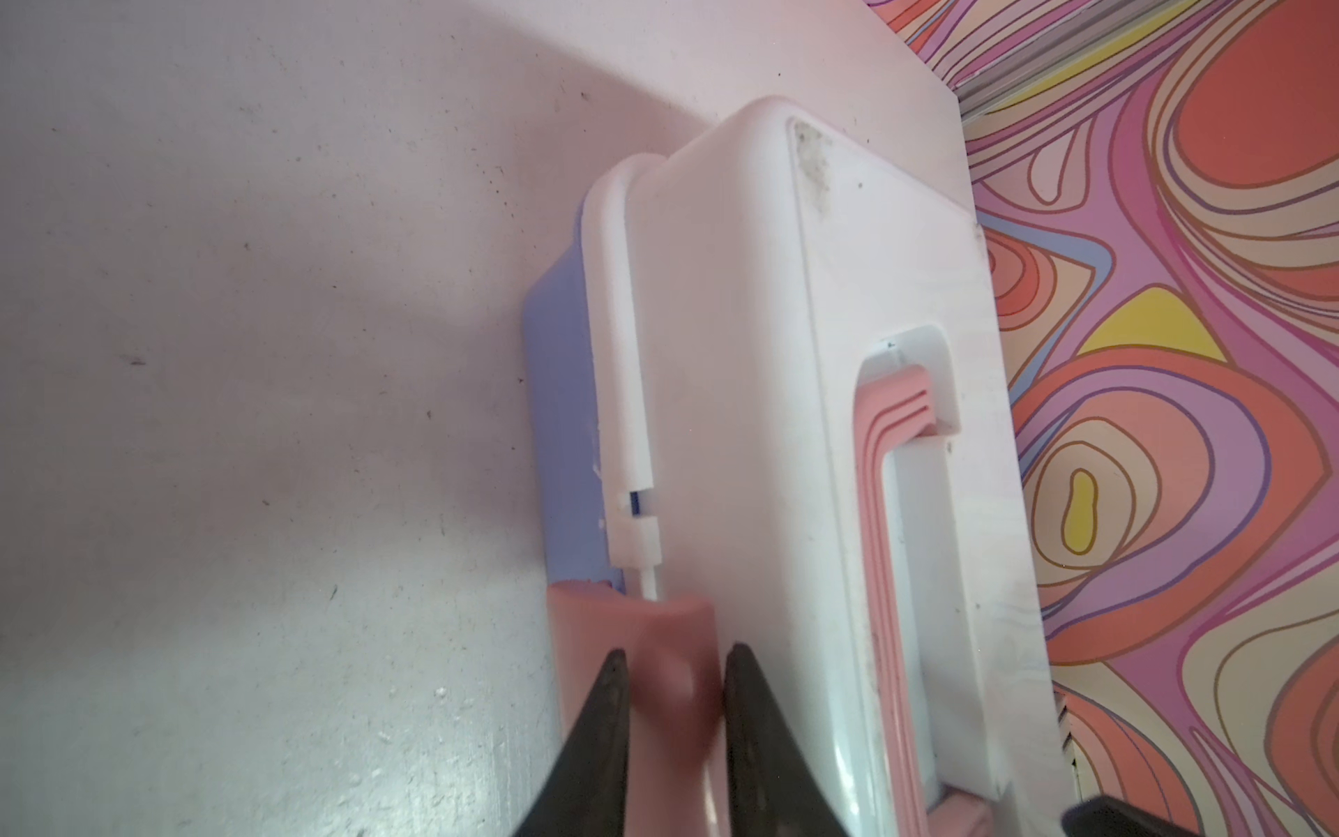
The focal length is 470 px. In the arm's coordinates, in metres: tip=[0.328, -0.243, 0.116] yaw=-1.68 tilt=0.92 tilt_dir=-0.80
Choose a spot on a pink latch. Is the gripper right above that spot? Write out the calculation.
Pink latch: pixel (637, 623)
Spot straight below the gripper: (672, 681)
Error right in the picture ≈ -0.004 m
Error up in the picture ≈ 0.011 m
Picture right, in the arm's axes = (cos(yaw), sin(yaw)) = (cos(-1.68), sin(-1.68)) = (-0.109, -0.994)
Picture up, in the arm's axes = (-sin(yaw), cos(yaw)) = (0.994, -0.109)
Move = error right * picture right + error up * picture up = -0.004 * (-0.109, -0.994) + 0.011 * (0.994, -0.109) = (0.011, 0.003) m
Target = tip + move = (0.328, -0.243) + (0.011, 0.003) = (0.339, -0.240) m
Distance to move = sqrt(0.011^2 + 0.003^2) = 0.011 m
Lined up (within 0.02 m)? 0.011 < 0.02, so yes
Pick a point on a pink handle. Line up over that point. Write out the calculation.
Pink handle: pixel (877, 471)
Spot straight below the gripper: (672, 681)
Error right in the picture ≈ 0.049 m
Error up in the picture ≈ 0.041 m
Picture right, in the arm's axes = (cos(yaw), sin(yaw)) = (cos(-1.68), sin(-1.68)) = (-0.109, -0.994)
Picture up, in the arm's axes = (-sin(yaw), cos(yaw)) = (0.994, -0.109)
Move = error right * picture right + error up * picture up = 0.049 * (-0.109, -0.994) + 0.041 * (0.994, -0.109) = (0.035, -0.053) m
Target = tip + move = (0.328, -0.243) + (0.035, -0.053) = (0.363, -0.296) m
Distance to move = sqrt(0.035^2 + (-0.053)^2) = 0.064 m
Lined up before moving (within 0.02 m)? 0.064 >= 0.02, so no
